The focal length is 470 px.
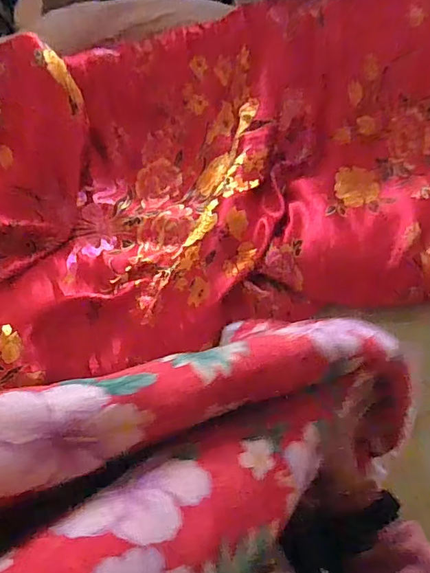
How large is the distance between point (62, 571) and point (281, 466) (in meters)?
0.163

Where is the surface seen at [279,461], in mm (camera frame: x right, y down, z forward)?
(40, 112, 281)

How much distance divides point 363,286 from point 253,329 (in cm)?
21.9

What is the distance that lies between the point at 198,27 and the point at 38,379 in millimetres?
791

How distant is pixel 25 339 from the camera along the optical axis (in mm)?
729

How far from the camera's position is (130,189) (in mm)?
993

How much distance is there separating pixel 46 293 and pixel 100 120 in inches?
15.79

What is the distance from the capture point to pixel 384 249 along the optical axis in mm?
821

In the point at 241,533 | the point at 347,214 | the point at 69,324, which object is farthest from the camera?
the point at 347,214

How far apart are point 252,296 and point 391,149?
436mm

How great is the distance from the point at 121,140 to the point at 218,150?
0.657 ft

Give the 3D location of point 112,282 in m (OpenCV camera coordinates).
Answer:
(-0.187, 0.004, 0.842)

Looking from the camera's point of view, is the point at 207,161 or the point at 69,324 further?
the point at 207,161

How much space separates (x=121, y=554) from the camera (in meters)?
0.171

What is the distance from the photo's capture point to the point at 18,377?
699mm

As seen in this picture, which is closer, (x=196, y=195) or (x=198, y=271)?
(x=198, y=271)

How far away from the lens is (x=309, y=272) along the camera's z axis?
82.5 cm

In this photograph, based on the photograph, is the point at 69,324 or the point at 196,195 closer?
the point at 69,324

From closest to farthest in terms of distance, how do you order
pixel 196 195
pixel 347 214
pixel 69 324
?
pixel 69 324, pixel 347 214, pixel 196 195

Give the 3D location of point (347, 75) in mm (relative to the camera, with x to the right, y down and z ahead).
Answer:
(254, -392, 1089)

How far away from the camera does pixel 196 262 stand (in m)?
0.791

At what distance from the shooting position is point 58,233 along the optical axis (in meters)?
0.904

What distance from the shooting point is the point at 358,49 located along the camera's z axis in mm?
1103
